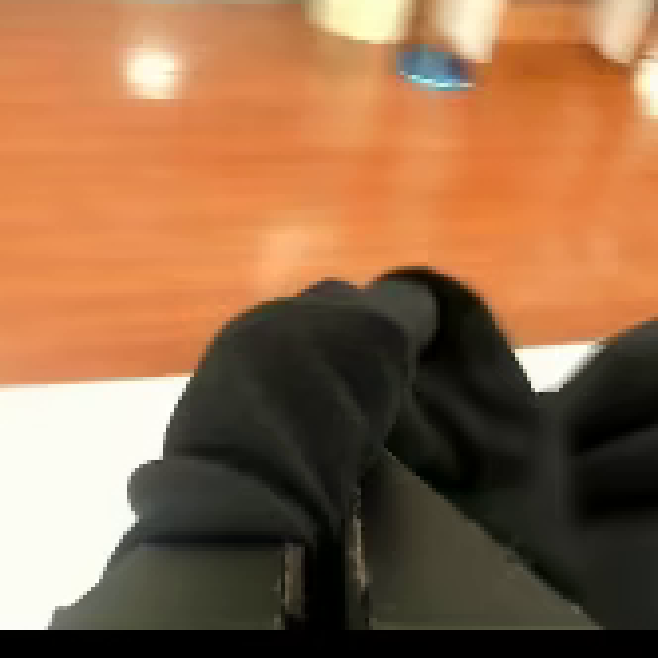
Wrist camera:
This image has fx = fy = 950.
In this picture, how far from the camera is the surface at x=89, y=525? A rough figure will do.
I'd estimate 75 cm.
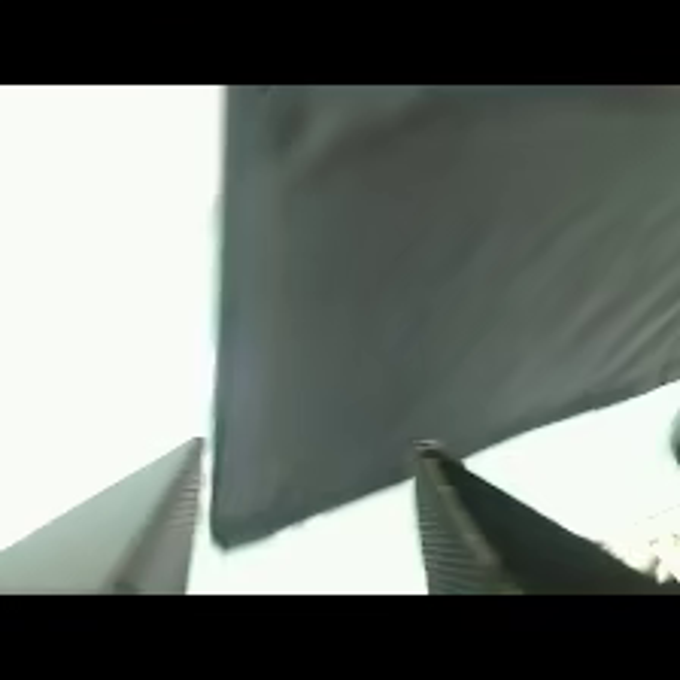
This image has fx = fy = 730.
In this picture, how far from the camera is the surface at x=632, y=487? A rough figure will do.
I'd estimate 59 cm.
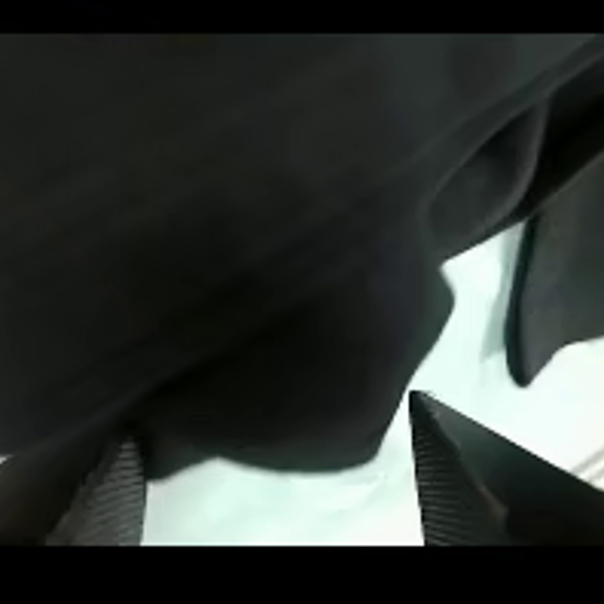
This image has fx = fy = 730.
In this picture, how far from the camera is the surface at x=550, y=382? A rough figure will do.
I'd estimate 30 cm.
